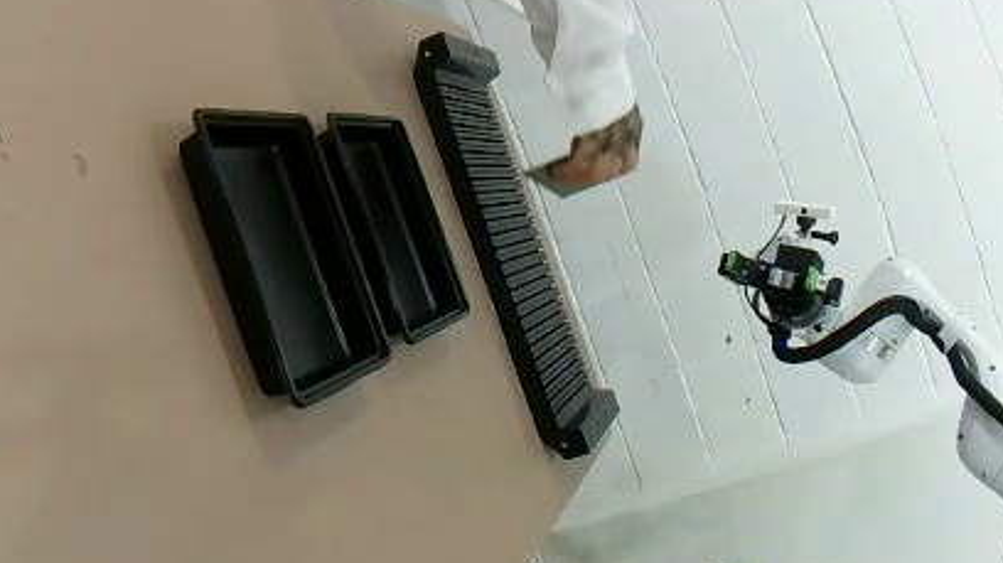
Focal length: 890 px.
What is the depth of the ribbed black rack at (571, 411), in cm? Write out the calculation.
Actual span: about 47.1 cm
Edges: (442, 35), (588, 450)
Apparent span = sqrt((588 - 442)^2 + (450 - 35)^2) = 440 px
Depth = focal length * actual span / apparent span = 890 * 47.1 / 440 = 95.3 cm
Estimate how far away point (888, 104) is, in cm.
184.6
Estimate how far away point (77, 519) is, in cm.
36.5
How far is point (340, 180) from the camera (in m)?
0.66
